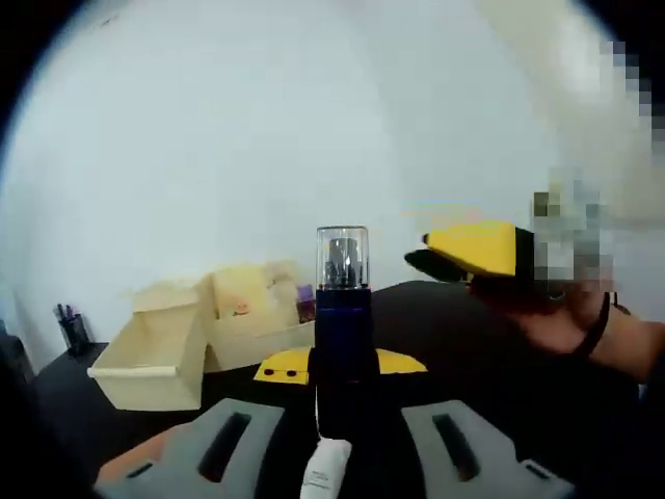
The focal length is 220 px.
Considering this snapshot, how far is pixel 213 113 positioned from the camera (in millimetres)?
436

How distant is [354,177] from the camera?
61.8 cm

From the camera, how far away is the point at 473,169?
440mm

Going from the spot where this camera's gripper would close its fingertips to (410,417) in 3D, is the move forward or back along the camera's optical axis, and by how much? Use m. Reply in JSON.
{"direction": "back", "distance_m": 0.075}

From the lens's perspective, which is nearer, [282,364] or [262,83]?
[282,364]

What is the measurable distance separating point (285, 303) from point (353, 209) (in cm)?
32.7

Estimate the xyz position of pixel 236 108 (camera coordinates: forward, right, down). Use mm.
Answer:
(463, -274, -385)

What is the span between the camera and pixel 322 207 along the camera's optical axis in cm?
58.0

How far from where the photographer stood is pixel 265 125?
1.651ft

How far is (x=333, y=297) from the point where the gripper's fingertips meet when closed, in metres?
0.034

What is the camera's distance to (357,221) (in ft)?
2.052

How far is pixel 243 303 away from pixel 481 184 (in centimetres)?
59.7

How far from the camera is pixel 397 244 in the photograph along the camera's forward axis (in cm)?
68.7

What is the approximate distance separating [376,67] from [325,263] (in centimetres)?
86.3

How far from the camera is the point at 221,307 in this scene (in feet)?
1.299

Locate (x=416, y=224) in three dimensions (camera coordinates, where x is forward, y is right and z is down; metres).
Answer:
(0.668, 0.252, -0.083)

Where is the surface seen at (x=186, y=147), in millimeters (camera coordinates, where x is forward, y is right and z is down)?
(413, -378, -258)

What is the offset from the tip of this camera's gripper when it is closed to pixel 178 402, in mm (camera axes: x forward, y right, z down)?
(4, -149, 95)

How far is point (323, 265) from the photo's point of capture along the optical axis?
111 millimetres

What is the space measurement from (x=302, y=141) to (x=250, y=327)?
1.584 feet

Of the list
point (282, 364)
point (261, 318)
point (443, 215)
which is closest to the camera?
point (282, 364)

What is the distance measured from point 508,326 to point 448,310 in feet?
0.506

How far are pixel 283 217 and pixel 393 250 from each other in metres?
0.353

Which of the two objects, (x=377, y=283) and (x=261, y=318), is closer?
(x=261, y=318)

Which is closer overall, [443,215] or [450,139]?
[450,139]

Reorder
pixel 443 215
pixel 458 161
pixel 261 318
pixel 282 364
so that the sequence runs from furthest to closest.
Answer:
pixel 443 215 → pixel 458 161 → pixel 261 318 → pixel 282 364

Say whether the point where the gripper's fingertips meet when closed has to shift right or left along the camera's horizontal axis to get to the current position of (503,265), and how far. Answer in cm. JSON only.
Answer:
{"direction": "right", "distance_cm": 8.2}
